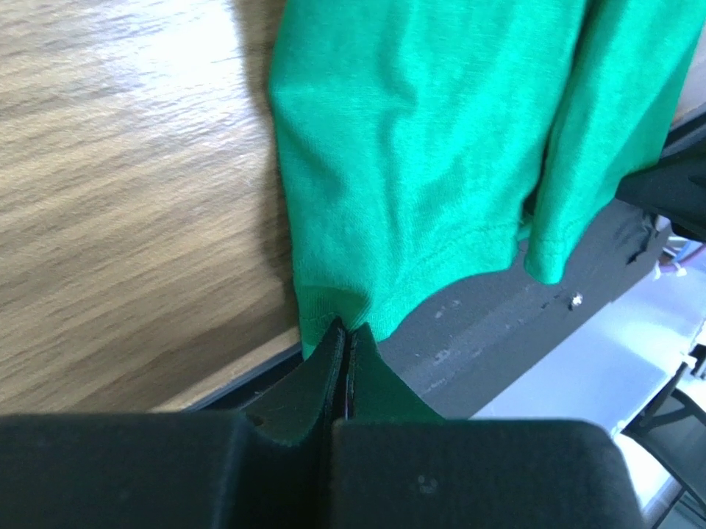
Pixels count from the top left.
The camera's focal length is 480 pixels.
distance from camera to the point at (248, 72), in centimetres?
The point at (248, 72) sits about 10.7 cm away.
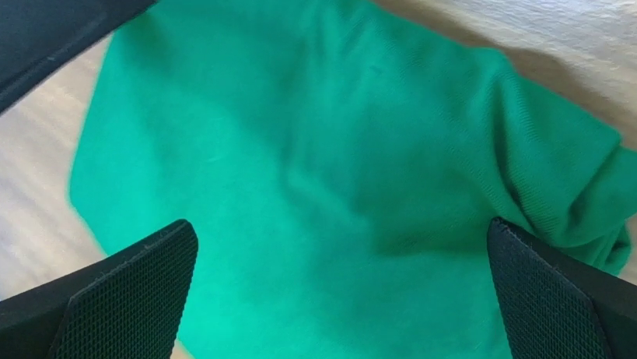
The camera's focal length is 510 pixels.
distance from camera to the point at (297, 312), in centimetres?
The point at (297, 312) sits about 20.2 cm away.
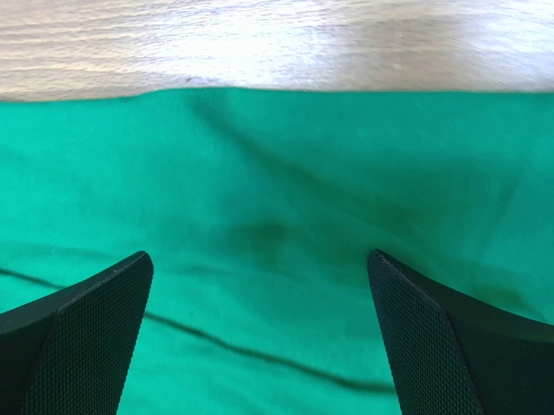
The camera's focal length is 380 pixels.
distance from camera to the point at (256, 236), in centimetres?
The point at (256, 236) sits about 18.8 cm away.
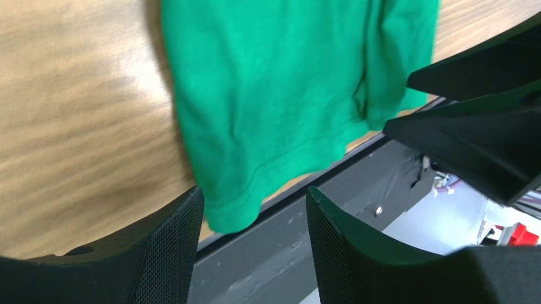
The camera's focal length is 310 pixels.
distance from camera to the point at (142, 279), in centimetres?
The point at (142, 279) sits about 7.5 cm away.
